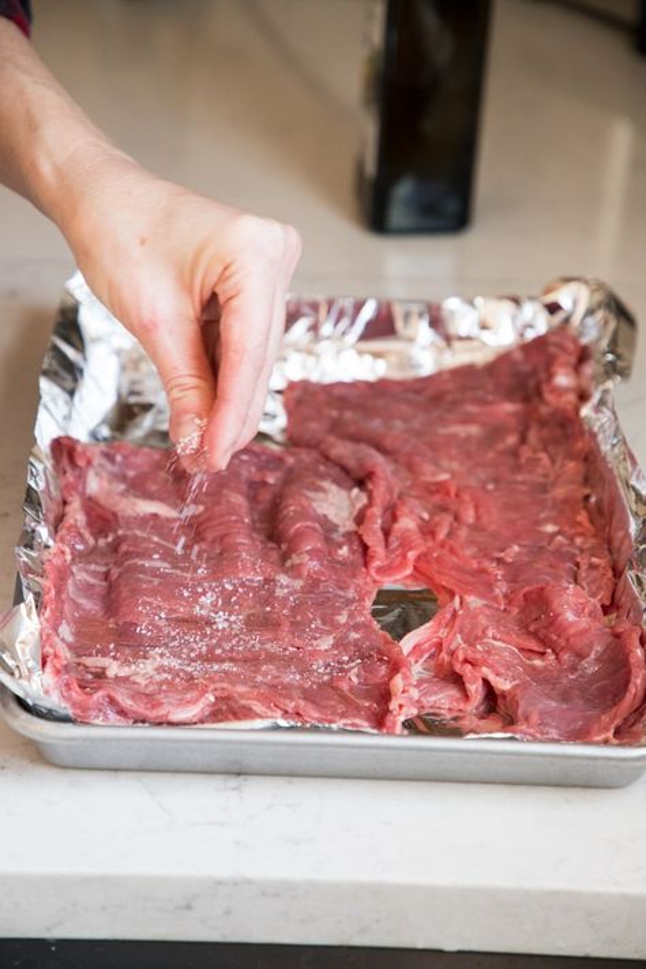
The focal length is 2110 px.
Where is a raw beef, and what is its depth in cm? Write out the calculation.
Pixel: (214, 594)
Endpoints: (53, 548), (400, 652)
Size in pixels = √((400 - 53)² + (652 - 548)²) = 362 px
True size ≈ 14.5 cm
Depth = focal length · true size / size in pixels = 2110 · 14.5 / 362 = 84.5 cm
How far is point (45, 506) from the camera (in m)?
0.88
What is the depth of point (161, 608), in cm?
83.8
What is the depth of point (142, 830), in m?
0.77
